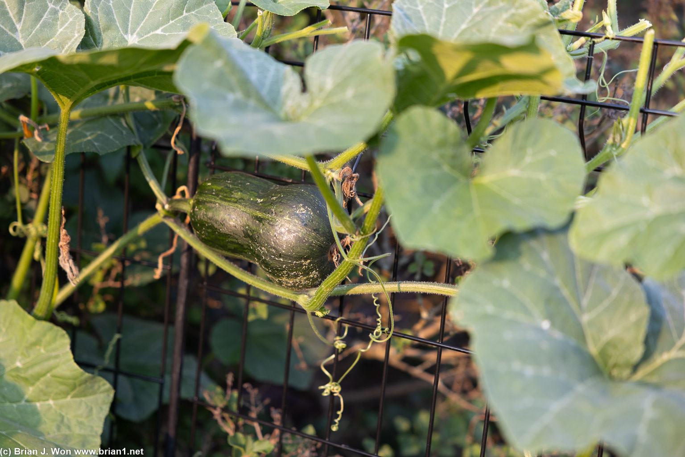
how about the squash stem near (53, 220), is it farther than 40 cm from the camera yes
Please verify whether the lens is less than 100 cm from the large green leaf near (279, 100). yes
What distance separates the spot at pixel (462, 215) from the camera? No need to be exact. about 57 cm
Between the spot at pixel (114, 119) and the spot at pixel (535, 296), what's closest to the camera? the spot at pixel (535, 296)
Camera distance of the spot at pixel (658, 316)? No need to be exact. about 62 cm
